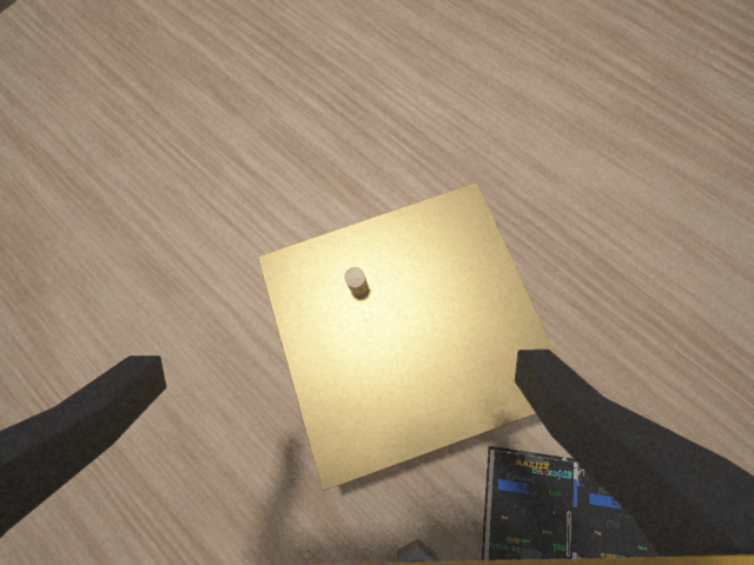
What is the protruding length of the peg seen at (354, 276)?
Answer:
2.2 cm.
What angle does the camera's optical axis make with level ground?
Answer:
76°.
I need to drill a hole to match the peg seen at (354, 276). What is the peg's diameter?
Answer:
1.2 cm.
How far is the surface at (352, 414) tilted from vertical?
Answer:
90°.
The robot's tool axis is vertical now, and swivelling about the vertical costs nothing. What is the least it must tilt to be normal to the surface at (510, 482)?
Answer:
0°.
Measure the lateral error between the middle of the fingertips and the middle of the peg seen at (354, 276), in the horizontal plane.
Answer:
5.2 cm.
